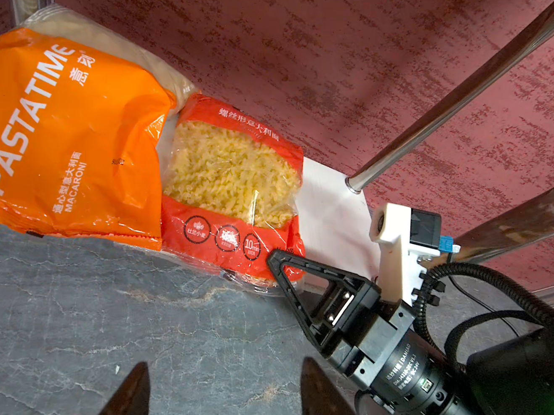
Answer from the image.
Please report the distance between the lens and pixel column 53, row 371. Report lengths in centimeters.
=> 19.9
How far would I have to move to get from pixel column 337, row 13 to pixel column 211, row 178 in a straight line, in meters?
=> 0.283
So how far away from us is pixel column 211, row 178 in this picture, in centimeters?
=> 25.3
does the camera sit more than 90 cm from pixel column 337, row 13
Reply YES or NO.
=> NO
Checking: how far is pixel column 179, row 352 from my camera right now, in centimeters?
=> 26.4
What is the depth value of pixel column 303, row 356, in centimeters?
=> 34.3
